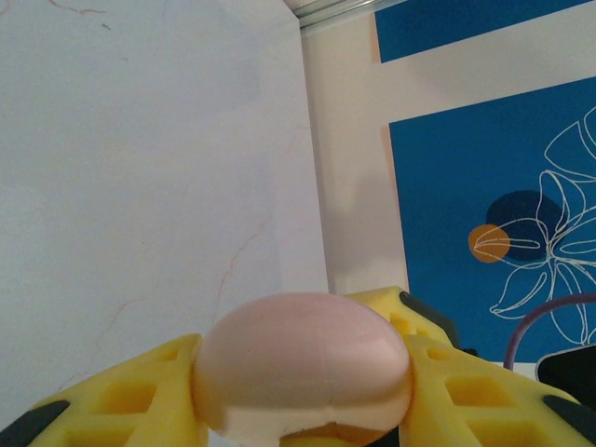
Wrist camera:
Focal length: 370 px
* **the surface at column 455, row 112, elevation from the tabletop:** 0.24 m
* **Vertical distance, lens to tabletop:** 0.23 m
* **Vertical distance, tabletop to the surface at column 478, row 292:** 0.23 m
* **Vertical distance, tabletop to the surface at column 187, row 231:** 0.00 m
